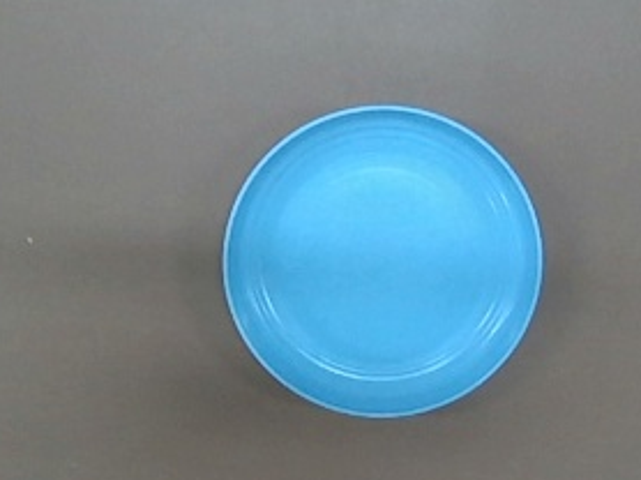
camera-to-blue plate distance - 564 mm.
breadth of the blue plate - 195 mm.
